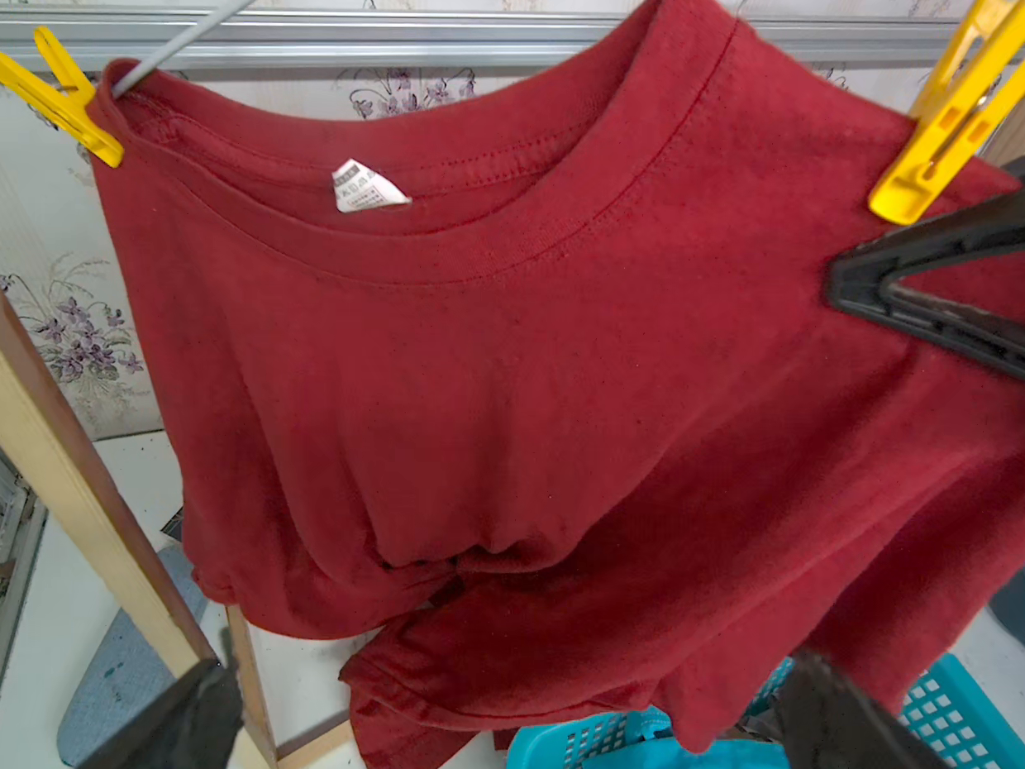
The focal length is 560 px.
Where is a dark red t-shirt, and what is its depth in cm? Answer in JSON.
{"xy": [543, 394], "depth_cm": 22.8}
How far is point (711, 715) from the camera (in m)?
0.273
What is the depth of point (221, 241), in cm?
20.2
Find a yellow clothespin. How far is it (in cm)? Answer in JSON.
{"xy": [59, 96], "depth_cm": 17.0}
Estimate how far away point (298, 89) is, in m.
0.448
